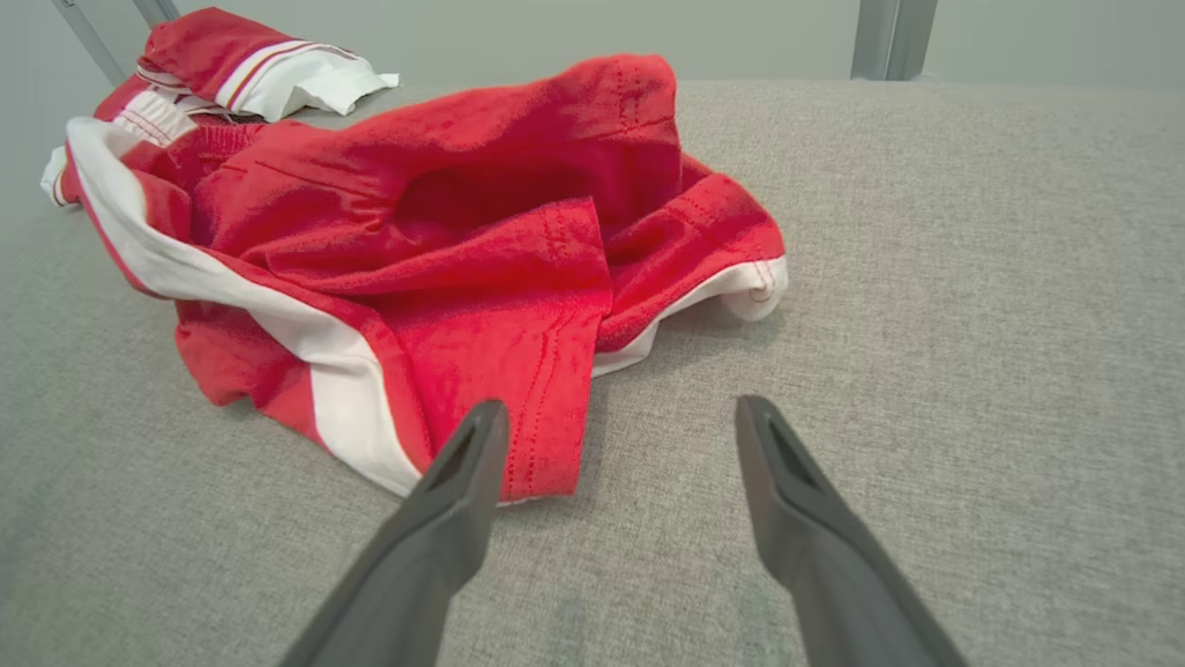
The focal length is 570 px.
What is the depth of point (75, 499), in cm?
19.8
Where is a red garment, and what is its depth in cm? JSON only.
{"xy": [429, 260], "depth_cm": 17.7}
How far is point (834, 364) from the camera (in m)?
0.174
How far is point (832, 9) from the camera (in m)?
0.534
